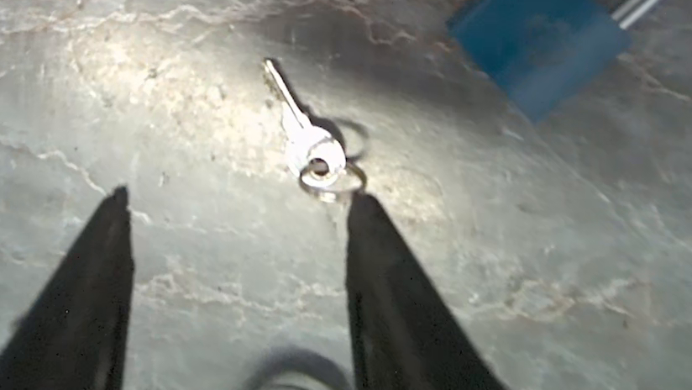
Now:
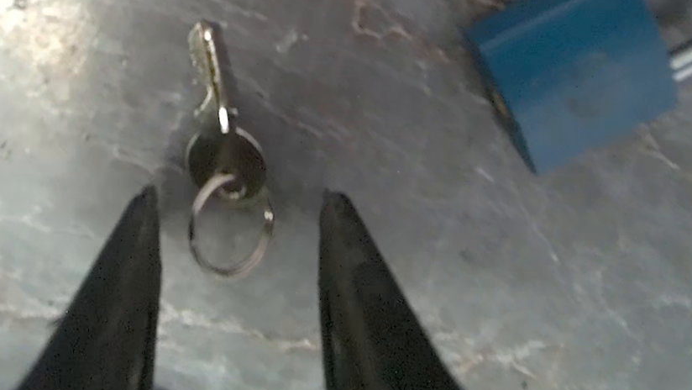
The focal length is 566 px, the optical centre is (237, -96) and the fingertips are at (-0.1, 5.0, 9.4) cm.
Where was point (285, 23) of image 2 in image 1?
[320, 48]
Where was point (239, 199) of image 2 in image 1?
[326, 186]
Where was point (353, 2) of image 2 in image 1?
[363, 22]
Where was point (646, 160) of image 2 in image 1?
[654, 97]
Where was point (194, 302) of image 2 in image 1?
[319, 276]
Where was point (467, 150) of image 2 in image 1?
[490, 117]
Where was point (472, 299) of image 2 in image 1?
[544, 247]
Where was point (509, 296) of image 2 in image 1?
[577, 239]
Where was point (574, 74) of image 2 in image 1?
[528, 39]
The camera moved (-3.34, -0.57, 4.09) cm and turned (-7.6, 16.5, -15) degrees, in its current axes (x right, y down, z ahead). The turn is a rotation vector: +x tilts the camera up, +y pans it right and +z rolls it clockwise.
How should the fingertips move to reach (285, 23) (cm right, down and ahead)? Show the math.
In image 1: (320, 48)
Lens distortion: small
Without the rotation = (320, 48) rotated by (7.6, -16.5, 15) degrees = (128, -34)
Shift in x = 128 − 285 = -157 px
Pixels from centre = 128 − 237 = -109 px
Depth = (focal length × move right − pixels from centre × move ahead) ÷ shift = (566 × (-3.34) − (-109) × 4.09) ÷ (-157) = (-1890.44 − (-445.81)) ÷ (-157) = -1444.63 ÷ (-157) = 9.2 cm
Right of the camera = (x − centre x) × depth ÷ focal length = (285 − 237) × 9.2 ÷ 566 = 0.8 cm
Down from the camera = (y − centre y) × depth ÷ focal length = (23 − (-96)) × 9.2 ÷ 566 = 1.9 cm
Offset = (right, down, depth) − fingertips = (0.8, 1.9, 9.2) − (-0.1, 5.0, 9.4) = (0.9, -3.1, -0.2) cm
Between the fingers? no
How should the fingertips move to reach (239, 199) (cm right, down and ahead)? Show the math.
In image 1: (326, 186)
Lens distortion: small
Without the rotation = (326, 186) rotated by (7.6, -16.5, 15) degrees = (99, 93)
Shift in x = 99 − 239 = -140 px
Pixels from centre = 99 − 237 = -138 px
Depth = (focal length × move right − pixels from centre × move ahead) ÷ shift = (566 × (-3.34) − (-138) × 4.09) ÷ (-140) = (-1890.44 − (-564.42)) ÷ (-140) = -1326.02 ÷ (-140) = 9.5 cm
Right of the camera ≈ 0.0 cm
Down from the camera ≈ 4.6 cm
Offset = (right, down, depth) − fingertips = (0.0, 4.6, 9.5) − (-0.1, 5.0, 9.4) = (0.1, -0.4, 0.1) cm
Between the fingers? yes
